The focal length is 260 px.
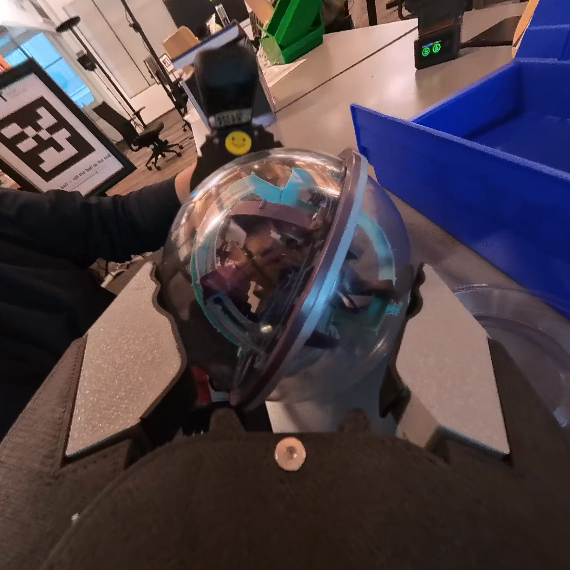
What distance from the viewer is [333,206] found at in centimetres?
10.5

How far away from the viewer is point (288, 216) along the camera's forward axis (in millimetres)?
110

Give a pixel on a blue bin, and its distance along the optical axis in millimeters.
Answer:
(479,178), 160 millimeters

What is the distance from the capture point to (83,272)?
0.390 metres

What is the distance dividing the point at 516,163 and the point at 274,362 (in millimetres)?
158

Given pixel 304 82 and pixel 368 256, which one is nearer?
pixel 368 256

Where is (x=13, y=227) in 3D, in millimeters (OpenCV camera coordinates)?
(-351, -76, 336)

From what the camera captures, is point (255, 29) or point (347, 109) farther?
point (255, 29)

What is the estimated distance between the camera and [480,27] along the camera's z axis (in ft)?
1.666

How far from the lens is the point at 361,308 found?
107 mm

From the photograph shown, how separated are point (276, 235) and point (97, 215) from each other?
0.403 m

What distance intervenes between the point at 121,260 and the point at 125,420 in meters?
0.445

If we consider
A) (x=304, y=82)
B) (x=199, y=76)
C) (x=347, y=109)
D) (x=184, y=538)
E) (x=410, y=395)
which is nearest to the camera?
(x=184, y=538)

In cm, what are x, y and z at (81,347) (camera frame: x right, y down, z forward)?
(-6.1, 1.8, 7.8)

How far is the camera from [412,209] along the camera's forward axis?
0.278m

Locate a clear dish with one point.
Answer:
(528, 353)

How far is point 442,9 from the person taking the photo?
0.454m

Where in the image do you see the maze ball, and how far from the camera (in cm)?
(291, 270), 10.2 cm

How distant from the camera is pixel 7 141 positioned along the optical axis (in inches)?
24.86

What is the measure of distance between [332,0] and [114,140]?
4811 millimetres
